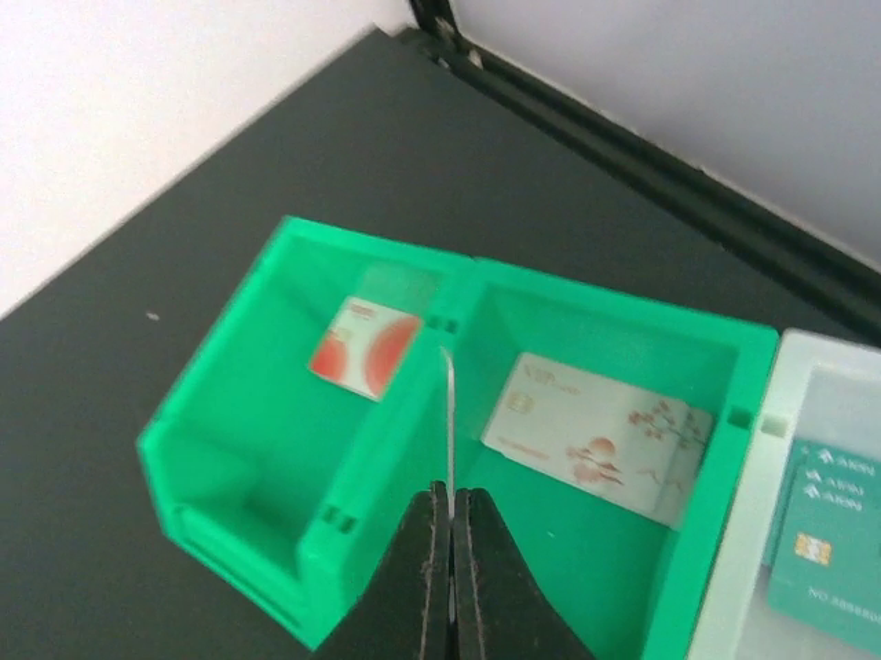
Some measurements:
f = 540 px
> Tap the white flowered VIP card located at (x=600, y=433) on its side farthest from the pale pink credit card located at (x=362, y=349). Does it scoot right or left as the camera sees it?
Left.
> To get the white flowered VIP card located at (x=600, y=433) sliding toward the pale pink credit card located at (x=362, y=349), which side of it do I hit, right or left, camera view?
Right.
